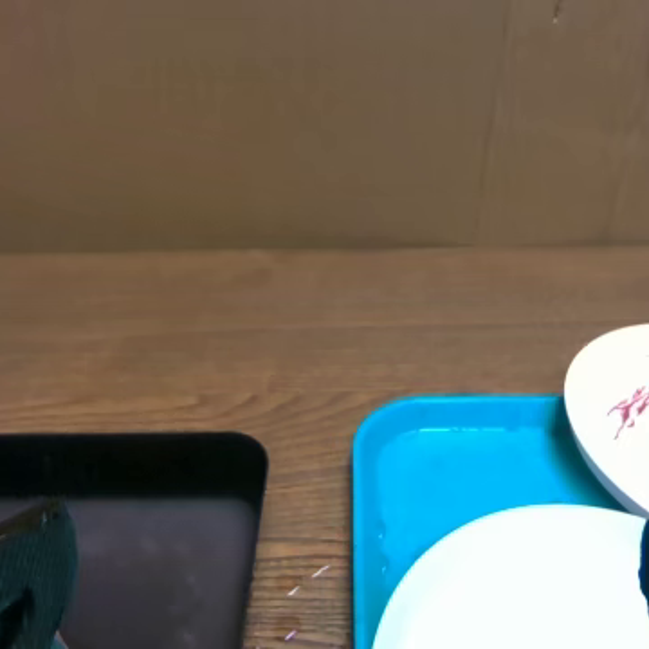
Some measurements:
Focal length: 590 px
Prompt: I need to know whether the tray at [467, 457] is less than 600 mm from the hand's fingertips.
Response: Yes

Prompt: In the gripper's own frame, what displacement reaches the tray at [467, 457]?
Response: 64 mm to the right, then 148 mm down, then 204 mm forward

